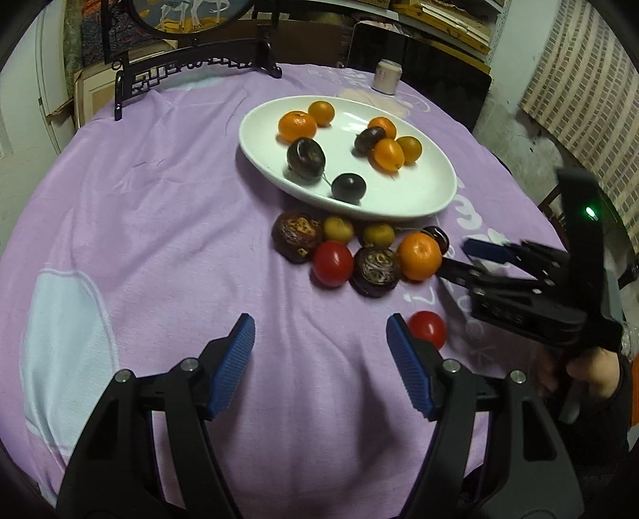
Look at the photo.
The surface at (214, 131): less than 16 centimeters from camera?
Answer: No.
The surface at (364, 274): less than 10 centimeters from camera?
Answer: No.
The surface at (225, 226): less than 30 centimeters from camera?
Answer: Yes.
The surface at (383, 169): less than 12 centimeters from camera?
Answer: No.
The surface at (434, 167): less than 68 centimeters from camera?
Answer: Yes.
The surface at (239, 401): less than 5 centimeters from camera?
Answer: No.
